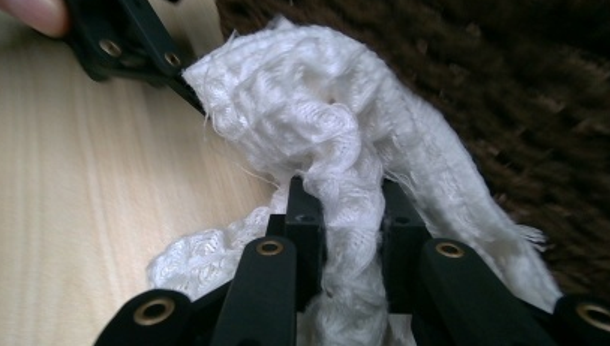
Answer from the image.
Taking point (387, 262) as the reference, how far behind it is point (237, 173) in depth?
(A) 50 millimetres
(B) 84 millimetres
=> B
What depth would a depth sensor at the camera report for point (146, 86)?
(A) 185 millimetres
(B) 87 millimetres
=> A
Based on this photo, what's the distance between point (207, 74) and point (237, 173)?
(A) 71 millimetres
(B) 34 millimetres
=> A
